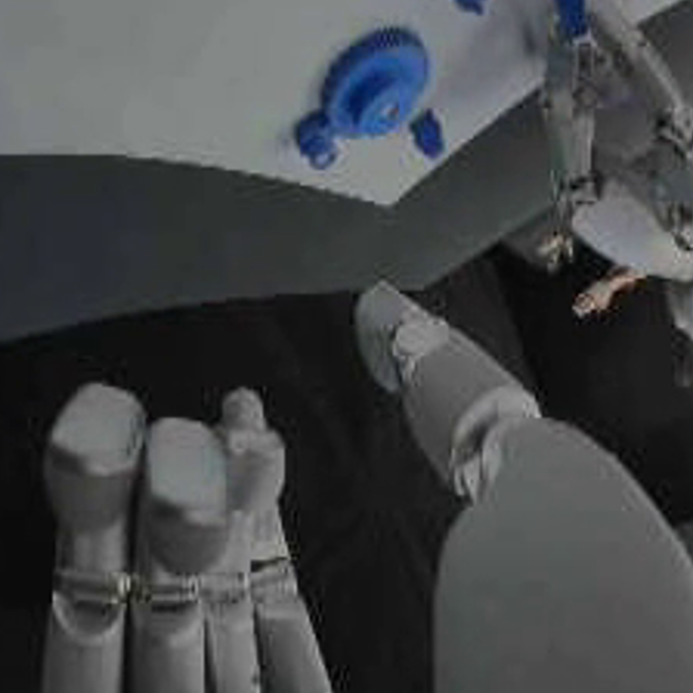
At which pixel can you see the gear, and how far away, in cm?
(372, 72), 20 centimetres
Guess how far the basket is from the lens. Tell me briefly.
I don't see any basket in this image.
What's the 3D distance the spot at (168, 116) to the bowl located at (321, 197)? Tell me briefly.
I can't spot any bowl.
